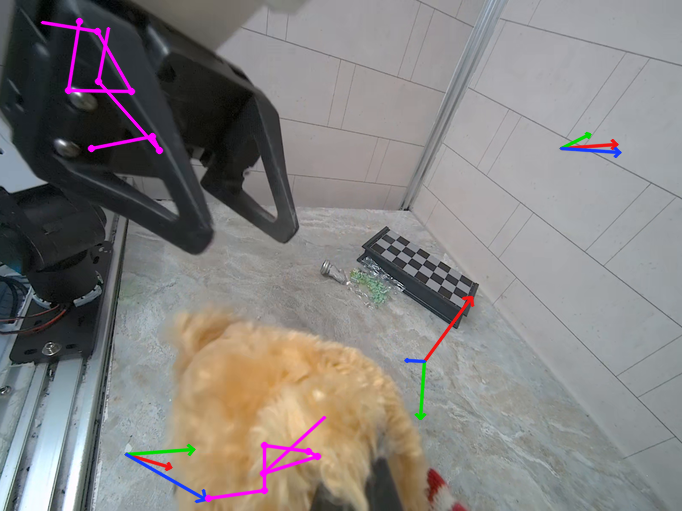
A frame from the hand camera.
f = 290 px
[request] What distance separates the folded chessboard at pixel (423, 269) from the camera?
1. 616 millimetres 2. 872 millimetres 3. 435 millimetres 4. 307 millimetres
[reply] 1. 616 millimetres
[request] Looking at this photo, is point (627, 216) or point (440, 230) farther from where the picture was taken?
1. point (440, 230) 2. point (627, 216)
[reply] 1. point (440, 230)
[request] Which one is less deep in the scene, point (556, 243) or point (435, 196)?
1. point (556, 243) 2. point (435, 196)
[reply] 1. point (556, 243)
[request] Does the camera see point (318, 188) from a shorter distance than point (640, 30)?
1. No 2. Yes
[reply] 1. No
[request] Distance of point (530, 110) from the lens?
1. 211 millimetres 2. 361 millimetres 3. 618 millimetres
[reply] 3. 618 millimetres
